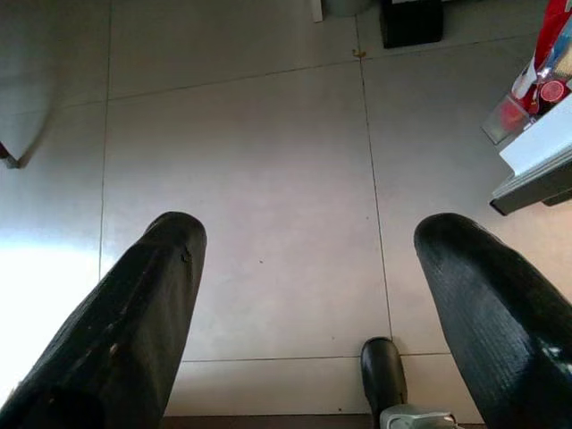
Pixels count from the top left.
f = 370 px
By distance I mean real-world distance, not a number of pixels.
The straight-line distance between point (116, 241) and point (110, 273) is 0.757 m.
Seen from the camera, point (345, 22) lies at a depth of 0.741 m.
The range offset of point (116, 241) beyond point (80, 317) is 0.693 m.
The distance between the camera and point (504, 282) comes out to 0.067 m.
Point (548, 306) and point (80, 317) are 0.077 m apart.
